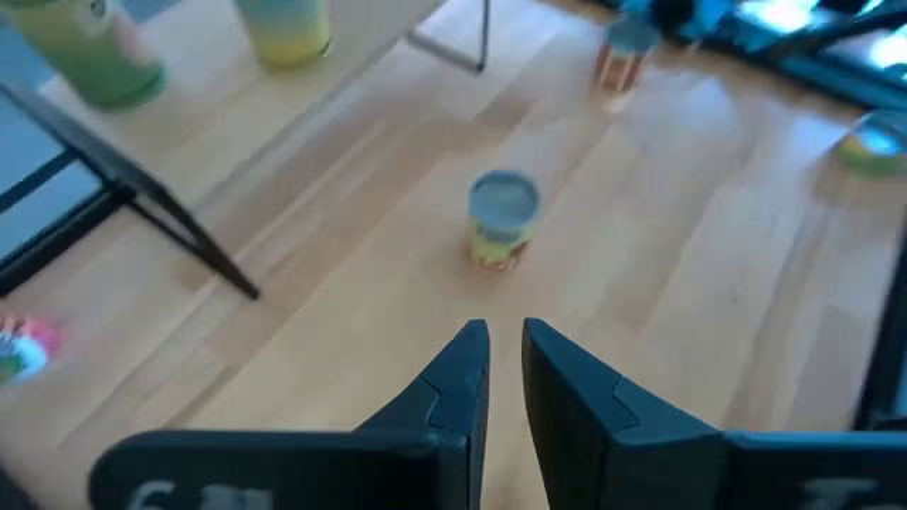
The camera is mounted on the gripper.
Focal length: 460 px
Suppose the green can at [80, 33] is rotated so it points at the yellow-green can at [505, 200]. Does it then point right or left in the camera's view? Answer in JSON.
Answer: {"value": "right"}
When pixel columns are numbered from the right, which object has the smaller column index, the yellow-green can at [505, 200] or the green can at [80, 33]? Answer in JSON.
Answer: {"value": "the yellow-green can"}
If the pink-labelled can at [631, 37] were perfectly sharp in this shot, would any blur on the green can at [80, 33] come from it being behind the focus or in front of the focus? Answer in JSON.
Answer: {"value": "in front of the focus"}
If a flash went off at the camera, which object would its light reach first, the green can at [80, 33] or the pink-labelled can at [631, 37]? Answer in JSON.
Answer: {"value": "the green can"}
